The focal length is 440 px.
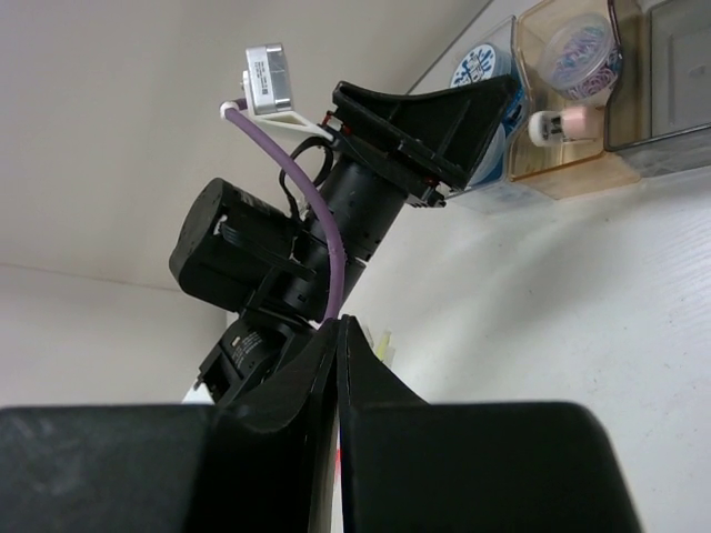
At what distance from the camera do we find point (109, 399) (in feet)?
2.782

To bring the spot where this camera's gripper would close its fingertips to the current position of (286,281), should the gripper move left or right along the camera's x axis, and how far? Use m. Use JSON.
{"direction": "left", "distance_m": 0.041}

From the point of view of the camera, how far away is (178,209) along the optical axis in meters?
0.796

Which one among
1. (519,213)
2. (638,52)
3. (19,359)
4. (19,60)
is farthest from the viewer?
(19,359)

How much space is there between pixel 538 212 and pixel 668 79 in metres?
0.138

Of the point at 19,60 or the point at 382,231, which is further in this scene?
the point at 19,60

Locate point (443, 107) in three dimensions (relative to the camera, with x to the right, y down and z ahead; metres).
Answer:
(0.055, -0.103, 0.278)

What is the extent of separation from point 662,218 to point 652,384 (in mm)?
121

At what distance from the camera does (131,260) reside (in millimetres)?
908

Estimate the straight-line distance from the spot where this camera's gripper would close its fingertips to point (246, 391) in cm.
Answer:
14.8

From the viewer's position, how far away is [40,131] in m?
0.614

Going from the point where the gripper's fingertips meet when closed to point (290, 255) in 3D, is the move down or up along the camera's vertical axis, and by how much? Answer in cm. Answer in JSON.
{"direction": "up", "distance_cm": 2.8}

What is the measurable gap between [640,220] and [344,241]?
0.752ft

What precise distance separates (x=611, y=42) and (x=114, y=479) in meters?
0.406

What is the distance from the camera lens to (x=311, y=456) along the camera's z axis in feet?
0.204

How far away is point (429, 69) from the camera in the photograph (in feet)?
1.980

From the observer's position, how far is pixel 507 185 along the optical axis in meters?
0.377

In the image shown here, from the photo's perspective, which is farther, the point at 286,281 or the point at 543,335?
the point at 543,335

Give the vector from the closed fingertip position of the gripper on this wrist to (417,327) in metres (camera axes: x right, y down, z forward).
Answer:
(0.073, 0.047, 0.357)

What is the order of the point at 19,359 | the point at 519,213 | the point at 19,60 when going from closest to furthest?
the point at 519,213 < the point at 19,60 < the point at 19,359

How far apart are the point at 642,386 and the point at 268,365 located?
0.261m

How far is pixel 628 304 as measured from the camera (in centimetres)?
32.7

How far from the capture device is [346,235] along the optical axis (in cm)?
28.8

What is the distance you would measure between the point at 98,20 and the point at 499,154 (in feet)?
1.556

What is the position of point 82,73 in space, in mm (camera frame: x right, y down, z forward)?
(-348, -248, 549)

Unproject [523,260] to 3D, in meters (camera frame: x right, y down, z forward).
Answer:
(0.155, -0.009, 0.409)
